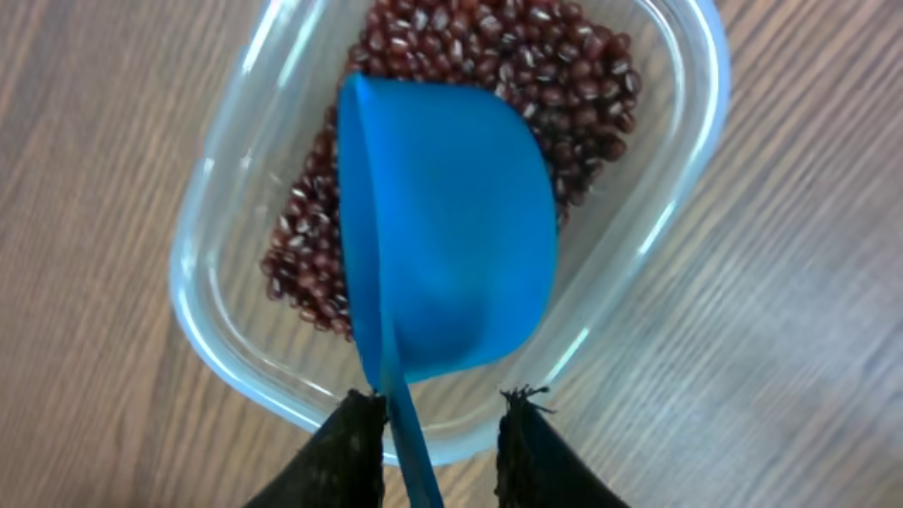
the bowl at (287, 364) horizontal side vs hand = left
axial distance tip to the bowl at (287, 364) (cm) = 10.4
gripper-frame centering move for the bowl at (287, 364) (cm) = 7.7 left and 6.9 down
